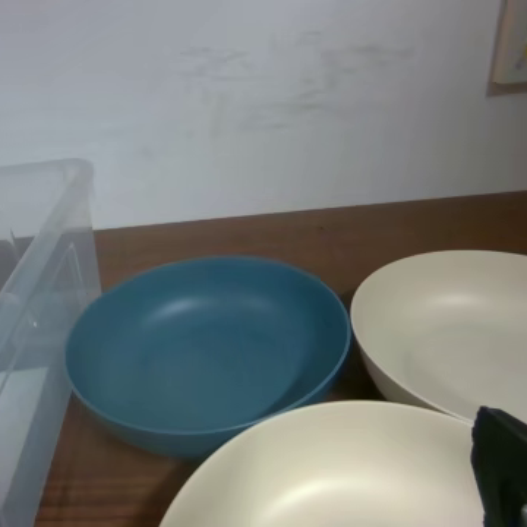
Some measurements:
Lateral offset direction of the blue bowl at (208, 344) relative to the TCP: left or right? Tell me briefly.
Left.
How far to the side of the end effector does the white bowl at (498, 330) lie? In cm, please. Tell me briefly.
That's 21.9 centimetres right.
Does the TCP fall short of the white bowl at (498, 330) after 60 centimetres along its heading? Yes or no?
No
How far forward of the tool tip is the blue bowl at (208, 344), along the tool axis? In cm, please. Tell me briefly.
25.9 centimetres.
